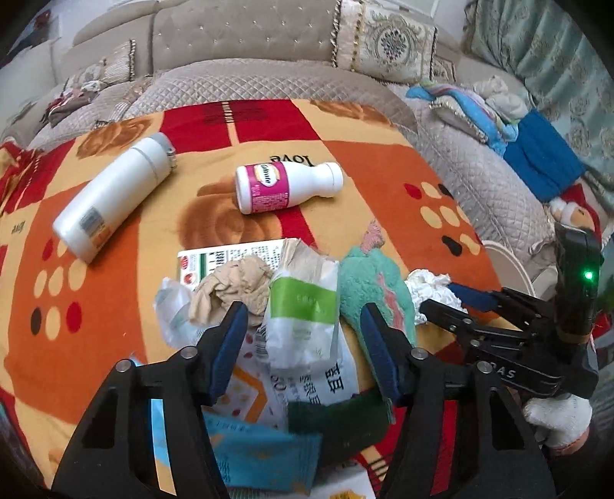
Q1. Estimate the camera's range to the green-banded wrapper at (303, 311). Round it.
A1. approx. 0.13m

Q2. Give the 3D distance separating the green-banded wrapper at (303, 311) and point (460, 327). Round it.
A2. approx. 0.12m

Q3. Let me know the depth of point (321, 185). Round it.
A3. approx. 0.24m

